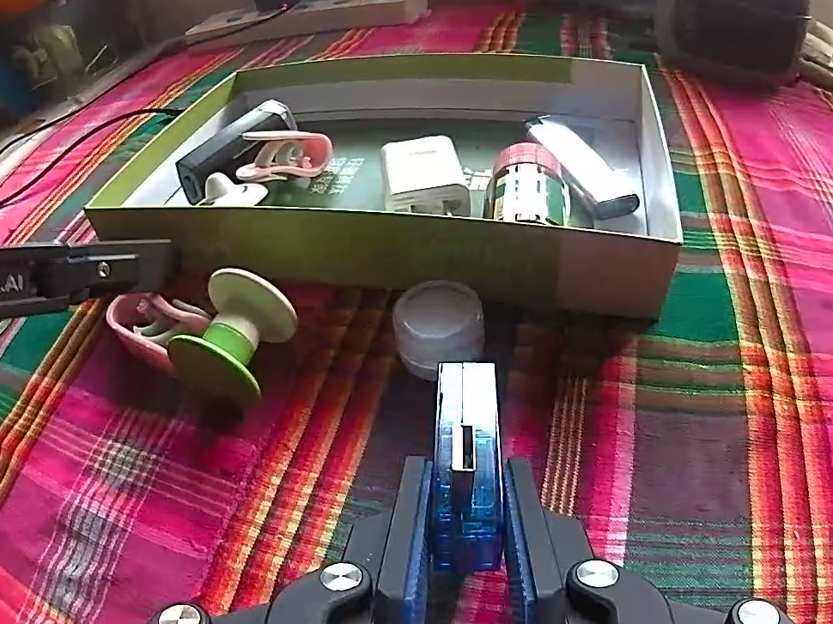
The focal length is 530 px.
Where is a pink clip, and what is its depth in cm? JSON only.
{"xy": [289, 154], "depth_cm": 22.6}
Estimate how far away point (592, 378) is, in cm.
15.9
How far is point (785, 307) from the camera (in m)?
0.173
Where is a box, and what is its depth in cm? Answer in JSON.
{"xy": [327, 231], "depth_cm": 17.0}
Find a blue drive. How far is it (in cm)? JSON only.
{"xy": [465, 479], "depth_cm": 10.8}
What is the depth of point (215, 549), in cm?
12.7
